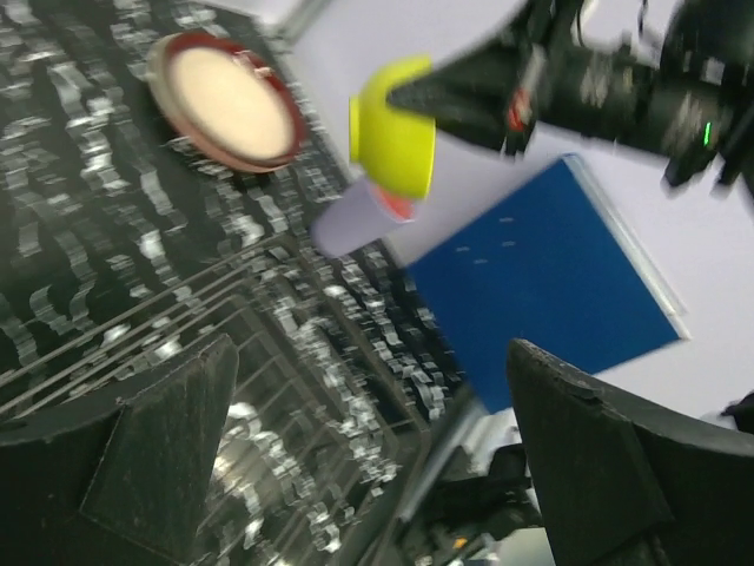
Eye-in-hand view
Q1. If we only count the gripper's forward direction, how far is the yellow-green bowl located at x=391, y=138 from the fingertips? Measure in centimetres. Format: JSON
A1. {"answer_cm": 21.1}

